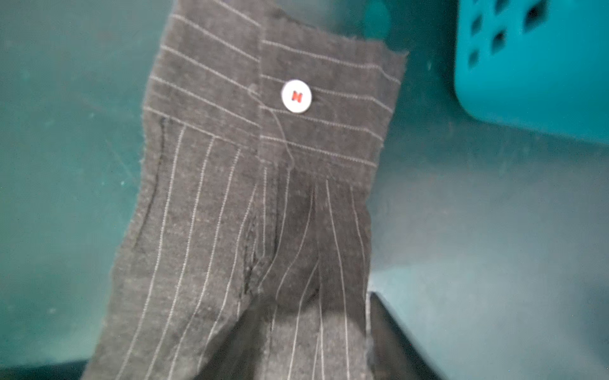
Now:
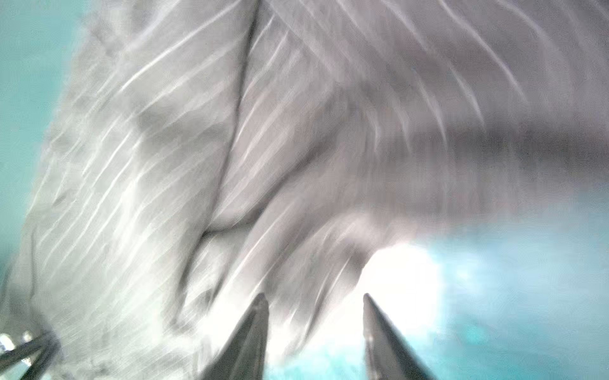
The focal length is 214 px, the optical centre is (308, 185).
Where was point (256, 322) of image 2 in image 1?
moved
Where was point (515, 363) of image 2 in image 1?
out of view
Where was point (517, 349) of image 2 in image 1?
out of view
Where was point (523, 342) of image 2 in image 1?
out of view
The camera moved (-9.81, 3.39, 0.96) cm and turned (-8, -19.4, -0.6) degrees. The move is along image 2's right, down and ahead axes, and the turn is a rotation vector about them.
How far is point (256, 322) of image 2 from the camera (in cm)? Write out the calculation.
Match in image 1: it moved, so can't triangulate
Estimated depth ≈ 7.6 cm
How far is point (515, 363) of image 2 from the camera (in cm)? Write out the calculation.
Match in image 1: out of view, so can't triangulate
Estimated depth ≈ 13.5 cm
